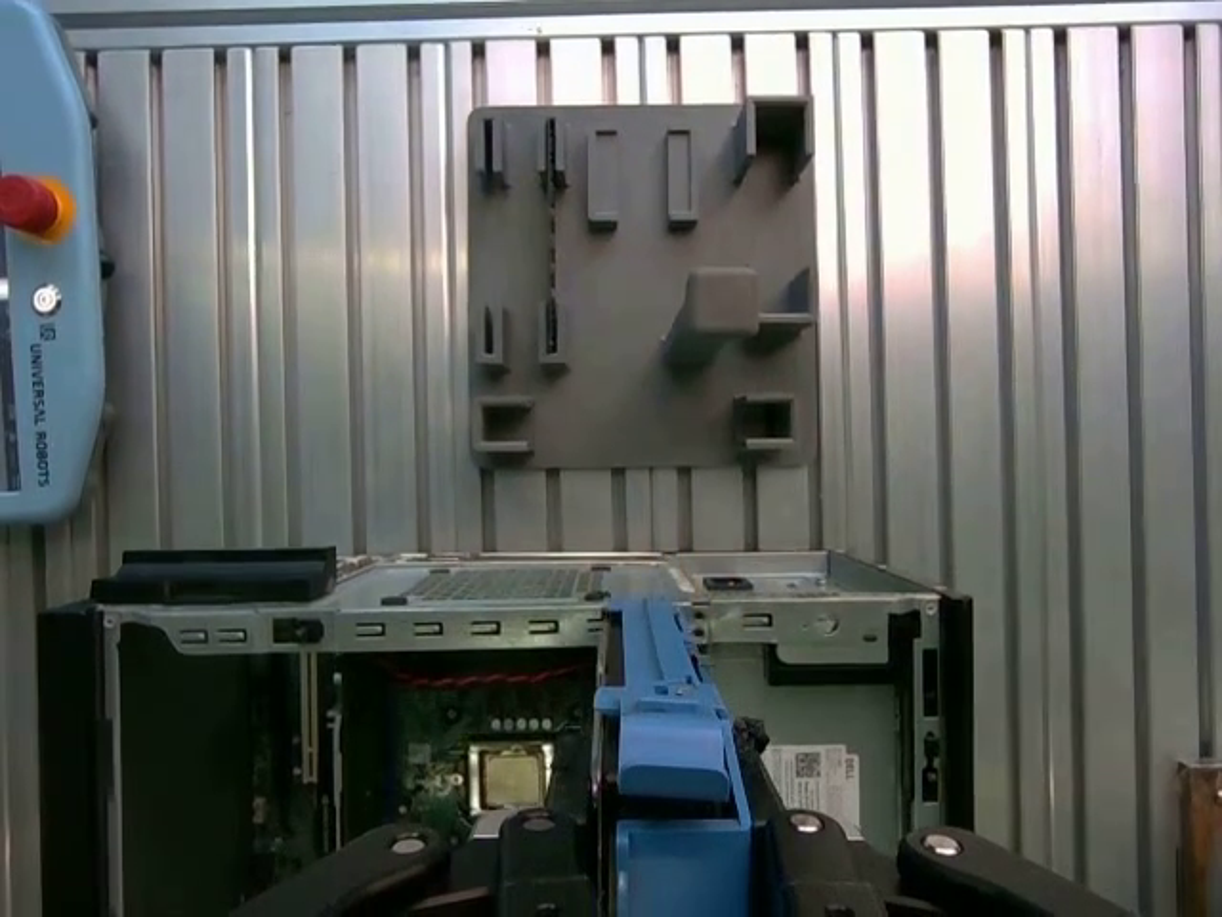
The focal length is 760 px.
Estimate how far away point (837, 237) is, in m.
0.458
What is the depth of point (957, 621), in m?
0.289
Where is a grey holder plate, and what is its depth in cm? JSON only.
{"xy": [642, 234], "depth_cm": 44.8}
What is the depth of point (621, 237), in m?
0.448
